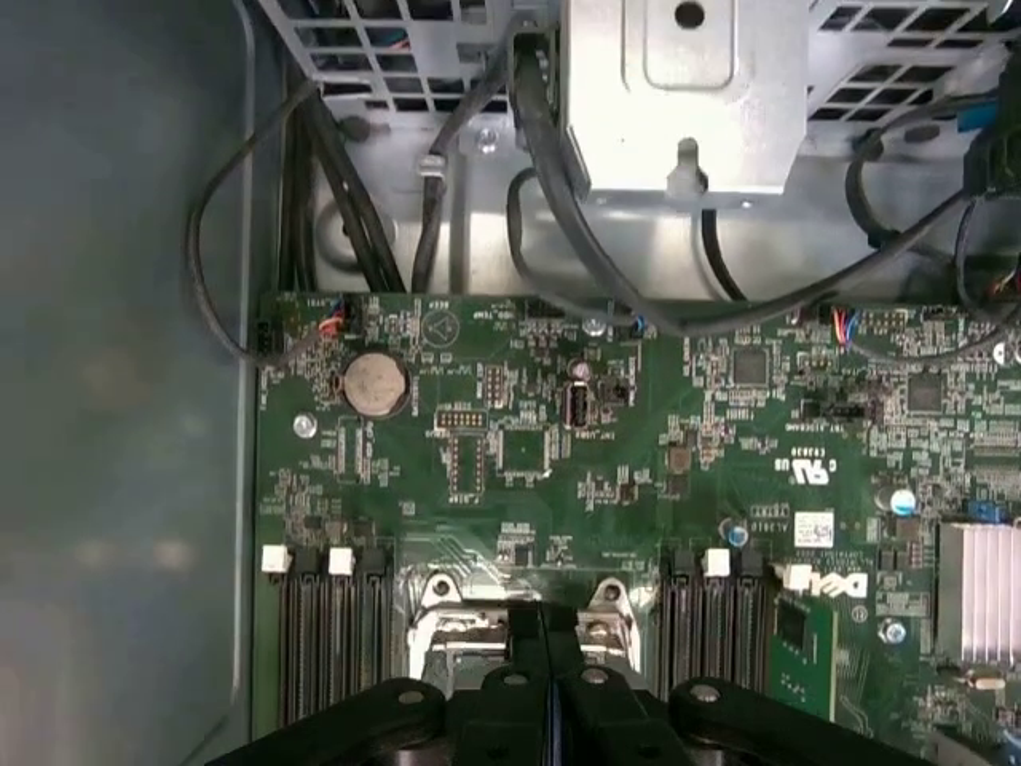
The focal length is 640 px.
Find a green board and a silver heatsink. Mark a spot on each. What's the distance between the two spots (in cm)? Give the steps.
Green board: pixel (544, 455), depth ≈ 20.8 cm
Silver heatsink: pixel (980, 554), depth ≈ 19.6 cm
Gap in the image plane ≈ 13.9 cm
Depth gap = 20.8 - 19.6 = 1.2 cm
Total distance = √(gap in the image plane² + depth gap²) = √(13.9² + 1.2²) = 14.0 cm
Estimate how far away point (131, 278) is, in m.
0.143
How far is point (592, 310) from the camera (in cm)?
20.2
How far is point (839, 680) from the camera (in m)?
0.207
